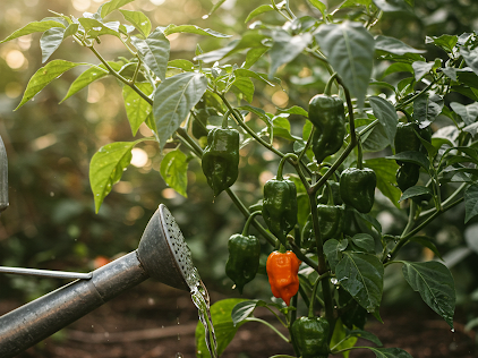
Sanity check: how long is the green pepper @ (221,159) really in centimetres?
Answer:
6.1
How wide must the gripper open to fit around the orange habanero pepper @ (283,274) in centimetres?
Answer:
2.6
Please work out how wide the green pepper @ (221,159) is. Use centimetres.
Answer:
3.2
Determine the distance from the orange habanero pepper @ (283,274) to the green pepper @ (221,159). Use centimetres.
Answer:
11.8
